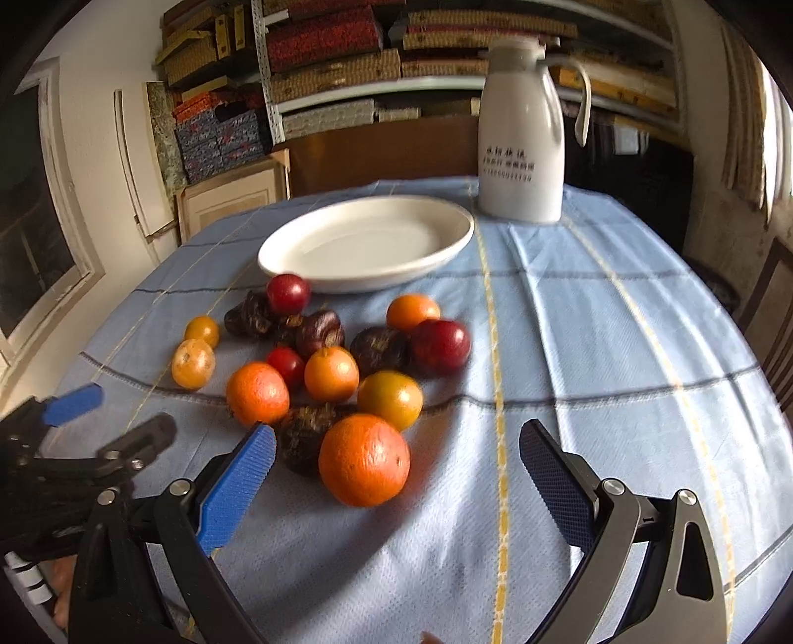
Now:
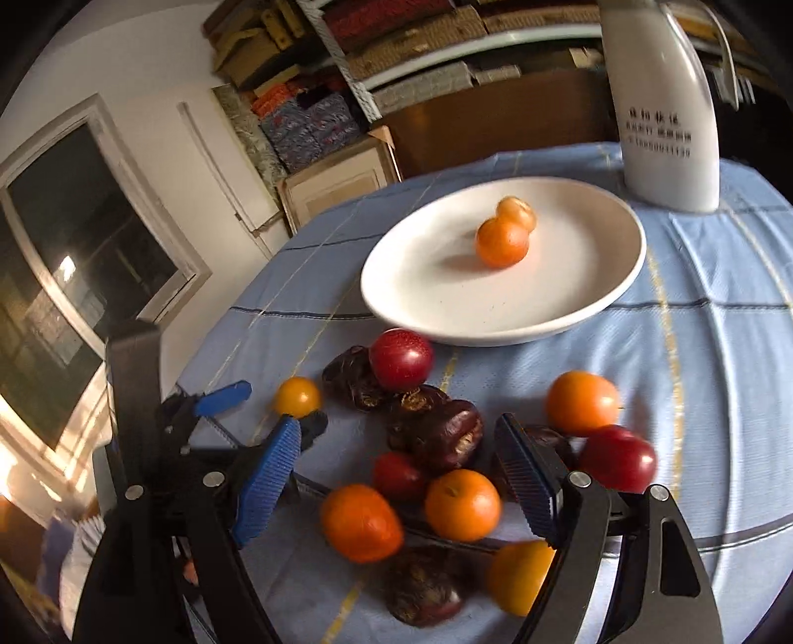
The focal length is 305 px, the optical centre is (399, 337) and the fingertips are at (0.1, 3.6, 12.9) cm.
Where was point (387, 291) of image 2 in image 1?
[278, 257]
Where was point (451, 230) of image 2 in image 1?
[331, 228]
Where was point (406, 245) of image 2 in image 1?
[296, 233]
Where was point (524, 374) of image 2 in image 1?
[376, 308]
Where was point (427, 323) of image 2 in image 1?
[307, 273]
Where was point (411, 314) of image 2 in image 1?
[295, 269]
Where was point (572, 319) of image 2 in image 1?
[410, 265]
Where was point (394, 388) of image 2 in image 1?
[281, 311]
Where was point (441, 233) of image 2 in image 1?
[323, 229]
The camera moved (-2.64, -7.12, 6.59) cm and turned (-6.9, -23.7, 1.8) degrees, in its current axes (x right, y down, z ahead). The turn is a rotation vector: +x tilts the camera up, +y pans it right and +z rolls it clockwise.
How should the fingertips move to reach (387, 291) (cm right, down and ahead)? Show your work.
Match in image 1: (278, 257)
Lens distortion: too large to triangulate
Depth ≈ 27.5 cm
Right of the camera = (x − centre x) × depth / focal length = (387 − 399) × 27.5 / 305 = -1.1 cm
Down from the camera = (y − centre y) × depth / focal length = (291 − 337) × 27.5 / 305 = -4.1 cm
From the fingertips = (right, down, depth) − fingertips = (-1.1, -4.1, 27.5) − (0.1, 3.6, 12.9) = (-1.2, -7.7, 14.6) cm
Between the fingers? no
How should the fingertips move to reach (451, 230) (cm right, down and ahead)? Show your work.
Match in image 1: (331, 228)
Lens distortion: too large to triangulate
Depth ≈ 32.1 cm
Right of the camera ≈ 5.9 cm
Down from the camera ≈ -11.9 cm
From the fingertips = (right, down, depth) − fingertips = (5.9, -11.9, 32.1) − (0.1, 3.6, 12.9) = (5.8, -15.5, 19.2) cm
Between the fingers? no
